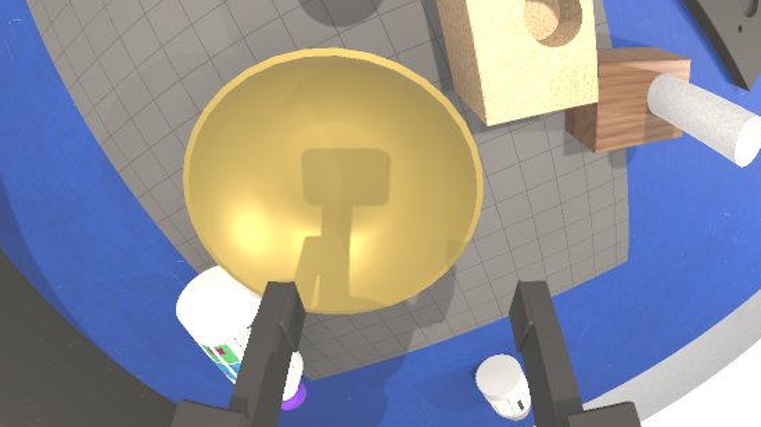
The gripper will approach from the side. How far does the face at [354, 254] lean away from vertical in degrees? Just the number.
49

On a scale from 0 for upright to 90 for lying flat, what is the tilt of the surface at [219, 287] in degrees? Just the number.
0

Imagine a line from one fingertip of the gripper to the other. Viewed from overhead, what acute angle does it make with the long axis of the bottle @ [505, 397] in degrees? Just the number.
67

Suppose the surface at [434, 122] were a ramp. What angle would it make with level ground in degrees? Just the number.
55

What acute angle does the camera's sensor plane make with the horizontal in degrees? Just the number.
33

